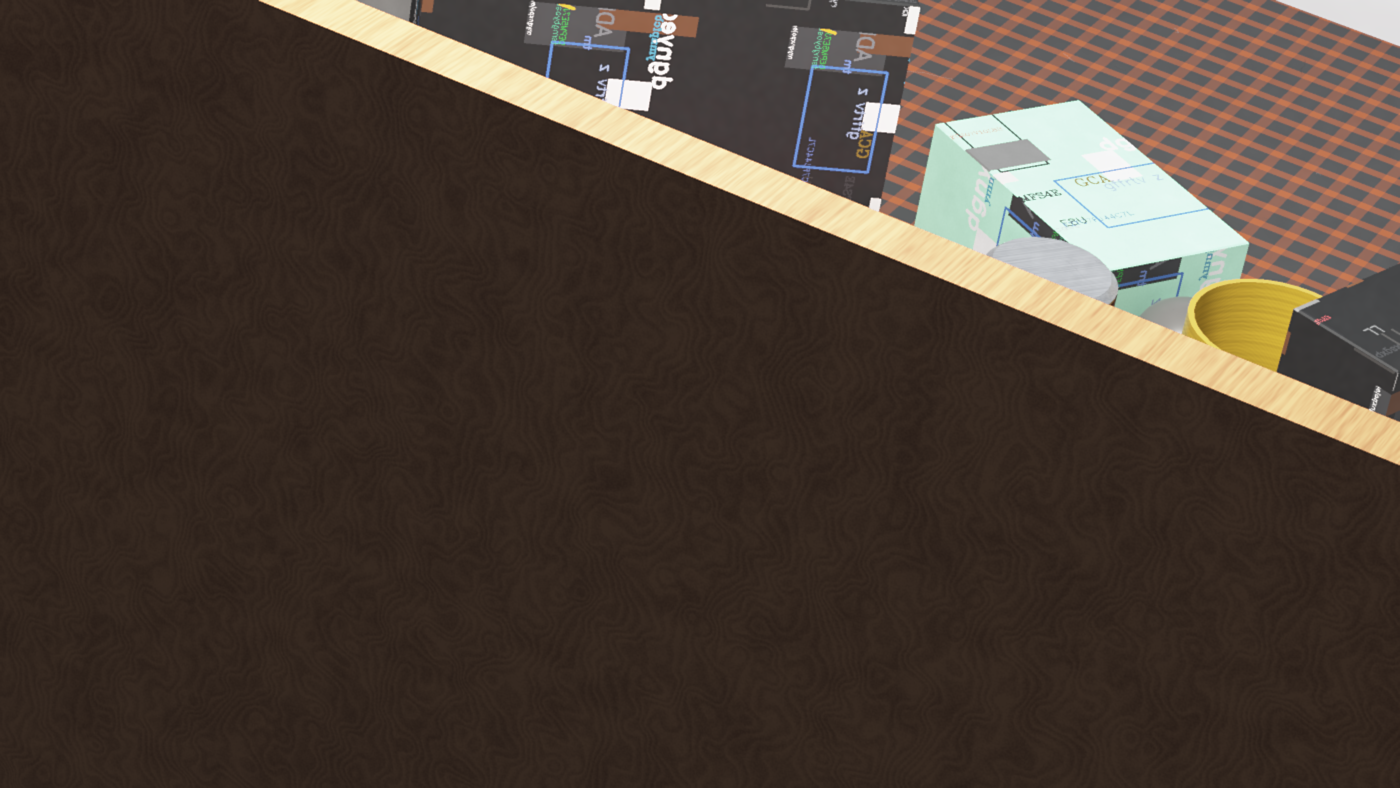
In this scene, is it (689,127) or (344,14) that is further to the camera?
(689,127)

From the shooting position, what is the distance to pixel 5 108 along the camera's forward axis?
125.1 centimetres

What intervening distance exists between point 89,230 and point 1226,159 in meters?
1.181

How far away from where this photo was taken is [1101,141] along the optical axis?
2181 mm

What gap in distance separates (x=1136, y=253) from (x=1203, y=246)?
40 millimetres

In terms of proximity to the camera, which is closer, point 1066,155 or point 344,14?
point 344,14

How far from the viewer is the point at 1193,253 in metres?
2.095

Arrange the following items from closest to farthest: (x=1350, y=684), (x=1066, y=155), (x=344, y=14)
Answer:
(x=1350, y=684)
(x=344, y=14)
(x=1066, y=155)

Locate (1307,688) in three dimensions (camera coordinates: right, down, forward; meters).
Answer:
(0.165, 0.080, 1.109)

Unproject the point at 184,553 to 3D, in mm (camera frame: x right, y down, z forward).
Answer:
(-163, 51, 1294)

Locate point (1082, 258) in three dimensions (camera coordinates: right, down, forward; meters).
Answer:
(0.184, -0.065, 1.960)

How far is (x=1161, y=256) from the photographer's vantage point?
2.087 meters

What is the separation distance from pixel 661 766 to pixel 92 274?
0.233 m

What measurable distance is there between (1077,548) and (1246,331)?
3.040 ft

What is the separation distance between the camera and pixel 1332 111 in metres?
2.398

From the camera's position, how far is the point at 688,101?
1.767 meters

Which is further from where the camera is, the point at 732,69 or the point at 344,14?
the point at 732,69

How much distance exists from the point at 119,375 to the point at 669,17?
0.521 metres

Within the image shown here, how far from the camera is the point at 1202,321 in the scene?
201.6 centimetres

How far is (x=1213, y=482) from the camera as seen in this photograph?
1096mm

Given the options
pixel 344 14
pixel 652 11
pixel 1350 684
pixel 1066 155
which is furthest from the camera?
pixel 1066 155

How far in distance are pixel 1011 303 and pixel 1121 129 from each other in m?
1.250

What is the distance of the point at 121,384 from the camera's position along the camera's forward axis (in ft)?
4.187
